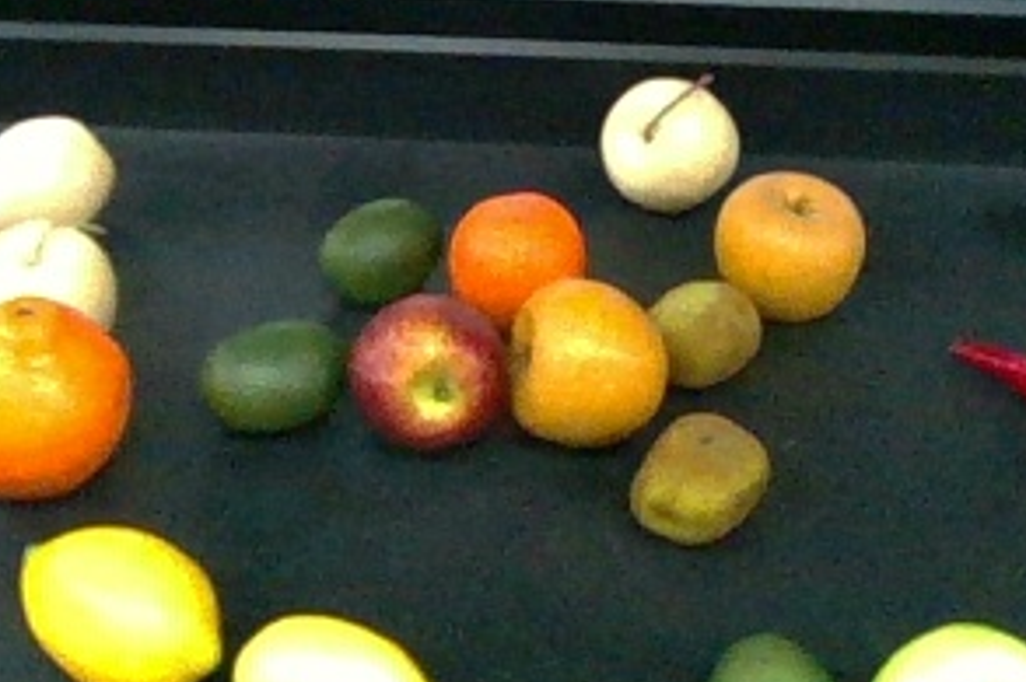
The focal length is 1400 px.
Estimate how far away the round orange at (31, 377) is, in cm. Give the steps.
True size ≈ 9.7 cm
Endpoints: (31, 299), (31, 498)
Size in pixels = 498 - 299 = 199 px
Depth = focal length × true size / size in pixels = 1400 × 9.7 / 199 = 68.2 cm
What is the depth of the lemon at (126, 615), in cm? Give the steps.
True size ≈ 8.1 cm
Endpoints: (26, 615), (218, 615)
Size in pixels = 218 - 26 = 192 px
Depth = focal length × true size / size in pixels = 1400 × 8.1 / 192 = 59.1 cm
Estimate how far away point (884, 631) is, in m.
0.624
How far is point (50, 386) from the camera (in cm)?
66.4
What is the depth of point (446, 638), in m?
0.625
